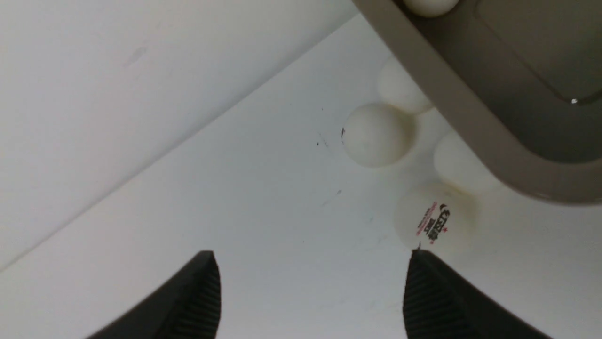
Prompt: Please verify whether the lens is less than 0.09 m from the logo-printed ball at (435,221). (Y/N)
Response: N.

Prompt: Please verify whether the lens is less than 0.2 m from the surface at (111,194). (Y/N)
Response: N.

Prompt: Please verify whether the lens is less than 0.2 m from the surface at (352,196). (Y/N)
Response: N.

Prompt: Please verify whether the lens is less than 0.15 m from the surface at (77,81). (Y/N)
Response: N.

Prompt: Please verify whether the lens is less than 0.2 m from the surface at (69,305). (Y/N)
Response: N.

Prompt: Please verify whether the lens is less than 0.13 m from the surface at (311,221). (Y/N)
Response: N.

